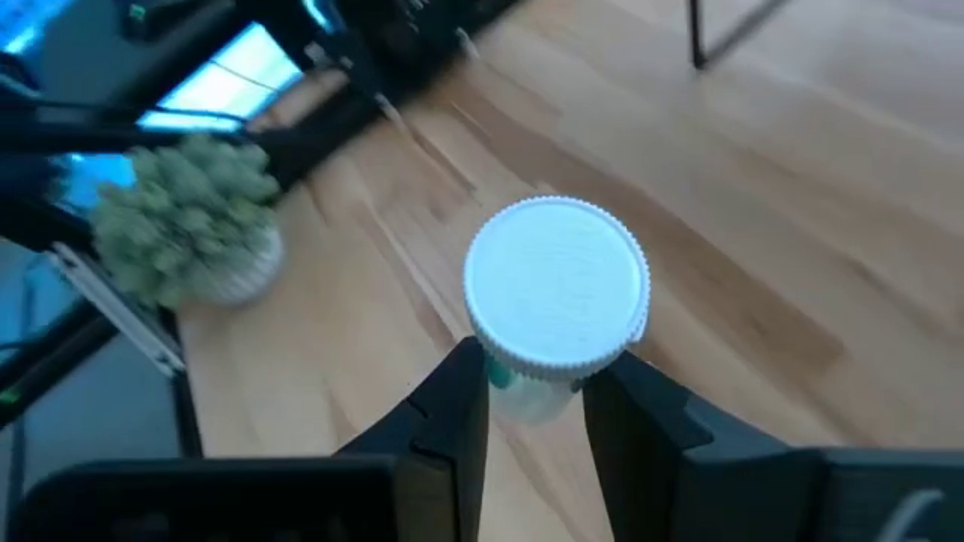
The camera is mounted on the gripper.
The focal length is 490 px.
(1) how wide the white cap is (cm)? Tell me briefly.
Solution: Around 2.6 cm, I'd say.
